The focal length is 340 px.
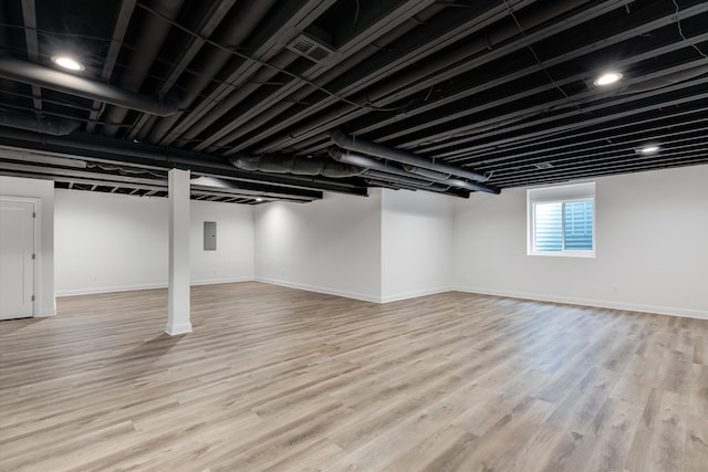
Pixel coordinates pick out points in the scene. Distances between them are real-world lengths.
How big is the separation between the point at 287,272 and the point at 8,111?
7037 millimetres

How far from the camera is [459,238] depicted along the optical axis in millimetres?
9016

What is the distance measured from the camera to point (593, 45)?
2.25 meters

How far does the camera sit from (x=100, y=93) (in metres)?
2.62

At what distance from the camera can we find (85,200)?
27.5ft

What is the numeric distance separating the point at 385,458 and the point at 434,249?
6821mm

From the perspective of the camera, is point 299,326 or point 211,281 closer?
point 299,326

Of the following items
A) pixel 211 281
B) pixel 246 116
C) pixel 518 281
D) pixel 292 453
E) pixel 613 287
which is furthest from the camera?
pixel 211 281

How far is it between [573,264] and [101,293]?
435 inches

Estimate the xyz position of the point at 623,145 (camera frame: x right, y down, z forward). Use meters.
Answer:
(3.69, -1.24, 4.65)

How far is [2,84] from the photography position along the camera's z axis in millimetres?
2926

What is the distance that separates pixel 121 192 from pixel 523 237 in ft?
33.0

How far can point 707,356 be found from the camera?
393 cm

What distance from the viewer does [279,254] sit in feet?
33.2

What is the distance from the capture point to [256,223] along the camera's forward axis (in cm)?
1121

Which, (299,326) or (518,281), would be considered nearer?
(299,326)

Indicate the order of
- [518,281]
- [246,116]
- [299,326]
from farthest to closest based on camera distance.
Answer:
1. [518,281]
2. [299,326]
3. [246,116]

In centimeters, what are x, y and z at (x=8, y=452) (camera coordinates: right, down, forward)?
(-215, 135, 211)

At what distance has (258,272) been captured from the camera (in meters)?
11.0

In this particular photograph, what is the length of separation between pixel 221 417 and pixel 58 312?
5833 millimetres

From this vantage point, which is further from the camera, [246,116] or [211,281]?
[211,281]

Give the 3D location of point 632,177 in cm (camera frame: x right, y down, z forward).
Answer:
(534, -112, 651)

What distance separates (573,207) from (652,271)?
1.87m
